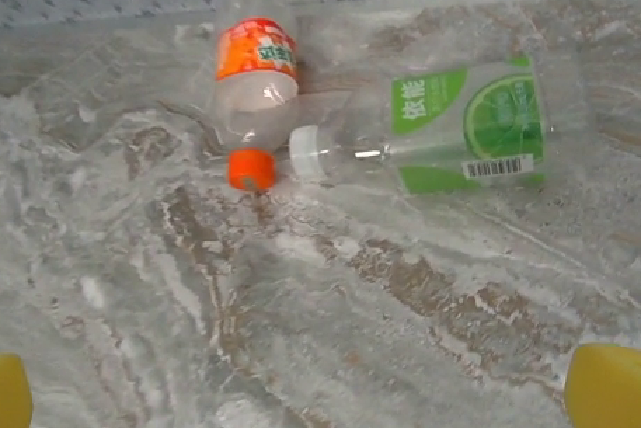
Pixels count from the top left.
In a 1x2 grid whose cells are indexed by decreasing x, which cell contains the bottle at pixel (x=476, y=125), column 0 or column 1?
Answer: column 0
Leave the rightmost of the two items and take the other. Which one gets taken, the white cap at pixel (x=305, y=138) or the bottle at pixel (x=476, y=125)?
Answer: the white cap
